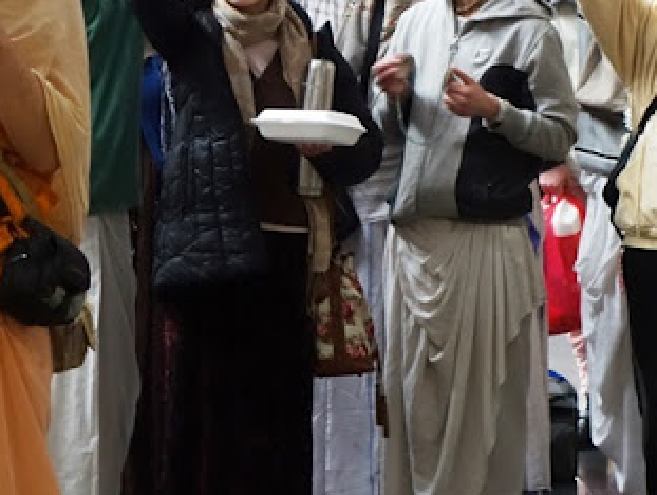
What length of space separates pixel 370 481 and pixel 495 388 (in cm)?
55

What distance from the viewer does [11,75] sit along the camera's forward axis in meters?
3.89

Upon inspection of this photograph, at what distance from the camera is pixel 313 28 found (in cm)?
556

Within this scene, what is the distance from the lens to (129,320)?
5663 mm

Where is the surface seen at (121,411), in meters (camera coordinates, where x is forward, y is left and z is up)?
(5.65, 0.56, -0.44)

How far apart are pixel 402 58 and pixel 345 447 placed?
117 centimetres

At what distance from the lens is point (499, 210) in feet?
18.1

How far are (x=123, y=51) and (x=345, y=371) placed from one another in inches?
40.3

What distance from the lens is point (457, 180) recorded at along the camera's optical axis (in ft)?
18.0

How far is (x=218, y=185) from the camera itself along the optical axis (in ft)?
17.1

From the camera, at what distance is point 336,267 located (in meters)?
5.42

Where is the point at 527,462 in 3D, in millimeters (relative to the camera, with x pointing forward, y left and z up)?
(6120, -584, -630)

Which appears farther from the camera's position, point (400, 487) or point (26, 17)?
point (400, 487)

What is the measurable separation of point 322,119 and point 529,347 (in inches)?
41.2

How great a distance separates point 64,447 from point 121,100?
93 cm

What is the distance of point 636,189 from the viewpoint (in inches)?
211

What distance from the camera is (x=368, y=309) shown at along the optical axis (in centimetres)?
553

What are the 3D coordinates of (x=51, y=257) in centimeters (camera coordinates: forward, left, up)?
(398, 53, -2)

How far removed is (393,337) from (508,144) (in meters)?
0.61

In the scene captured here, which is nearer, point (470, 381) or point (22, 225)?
point (22, 225)

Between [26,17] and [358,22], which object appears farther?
[358,22]
